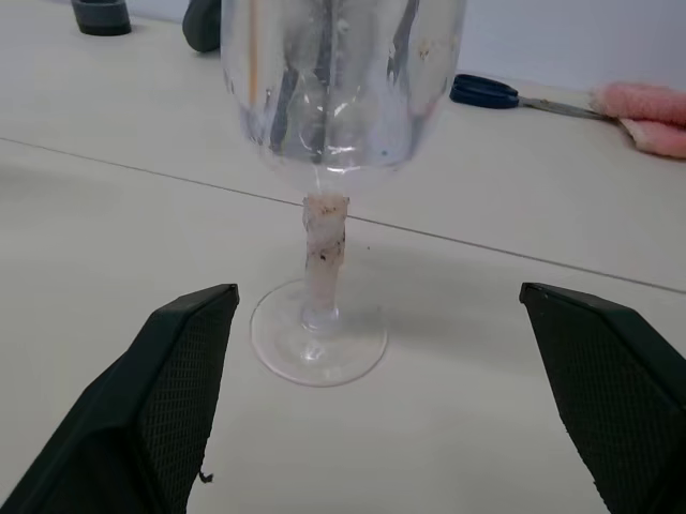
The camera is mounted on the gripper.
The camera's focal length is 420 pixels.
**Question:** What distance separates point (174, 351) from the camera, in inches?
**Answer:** Maybe 2.6 inches.

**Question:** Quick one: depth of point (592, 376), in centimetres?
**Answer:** Roughly 7.5 centimetres from the viewpoint.

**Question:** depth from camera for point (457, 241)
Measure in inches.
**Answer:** Roughly 10.6 inches.

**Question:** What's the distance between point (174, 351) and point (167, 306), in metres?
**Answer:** approx 0.014 metres

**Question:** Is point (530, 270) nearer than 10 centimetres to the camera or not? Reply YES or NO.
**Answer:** NO.

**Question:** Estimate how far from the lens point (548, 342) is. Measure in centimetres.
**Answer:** Roughly 9.0 centimetres.

